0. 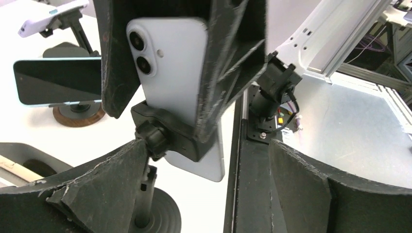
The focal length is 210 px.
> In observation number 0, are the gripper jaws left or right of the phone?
Right.
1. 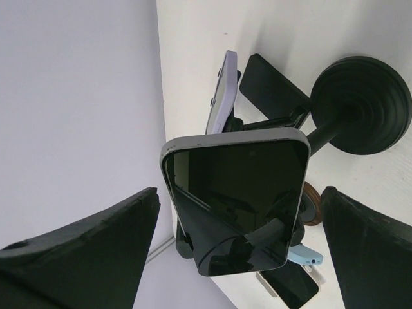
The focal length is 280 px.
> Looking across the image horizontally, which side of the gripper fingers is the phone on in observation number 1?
Right.
